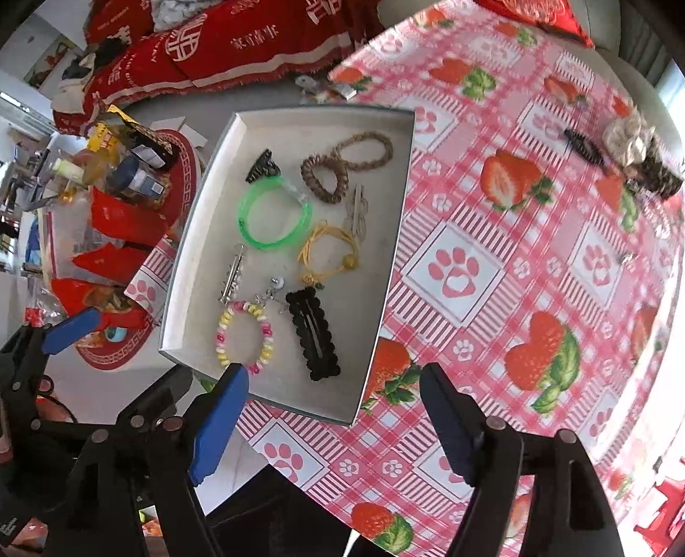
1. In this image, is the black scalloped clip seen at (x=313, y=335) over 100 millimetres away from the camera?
Yep
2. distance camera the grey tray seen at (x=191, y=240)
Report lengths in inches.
~10 inches
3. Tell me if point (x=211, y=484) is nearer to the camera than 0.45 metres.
Nope
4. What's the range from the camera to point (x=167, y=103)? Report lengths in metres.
~1.18 metres
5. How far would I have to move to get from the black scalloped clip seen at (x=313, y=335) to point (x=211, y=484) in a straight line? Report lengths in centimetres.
~105 centimetres
